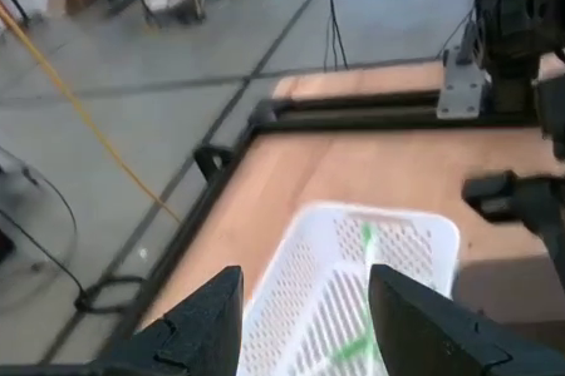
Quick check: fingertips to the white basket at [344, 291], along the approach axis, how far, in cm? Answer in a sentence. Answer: Counting only the direction the gripper points, the white basket at [344, 291] is ahead of the jaw tips by 26.0 cm.
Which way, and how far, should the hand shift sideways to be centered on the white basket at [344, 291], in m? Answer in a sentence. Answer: The left/right gap between the gripper fingers and the white basket at [344, 291] measures 0.068 m right.
